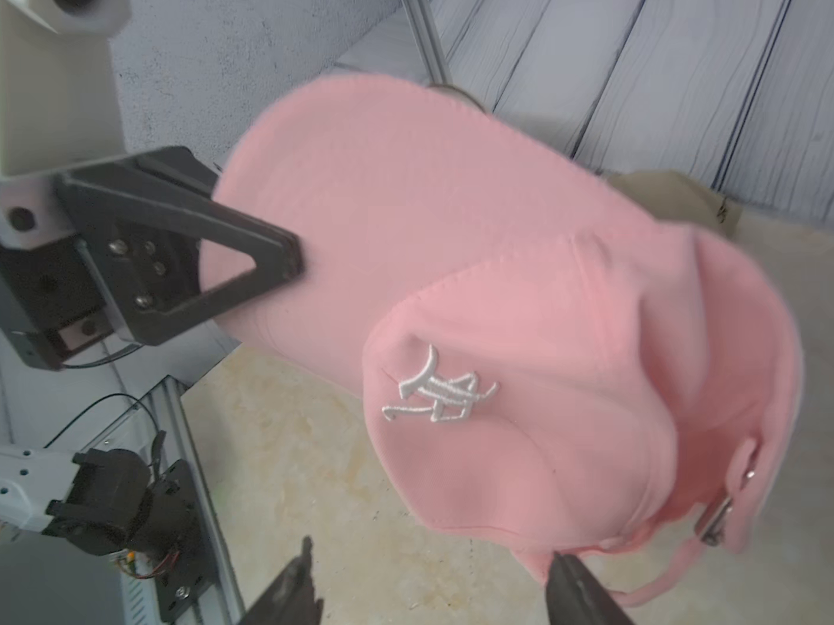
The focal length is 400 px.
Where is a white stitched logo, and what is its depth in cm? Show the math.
Pixel: (449, 393)
Edge pixels: (410, 378), (466, 418)
Size in the image = √((466 - 410)² + (418 - 378)²) = 69 px
Actual size ≈ 2.7 cm
Depth = focal length · actual size / size in the image = 400 · 2.7 / 69 = 15.7 cm
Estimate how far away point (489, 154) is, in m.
0.128
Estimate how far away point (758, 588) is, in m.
0.283
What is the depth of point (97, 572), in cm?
51.3
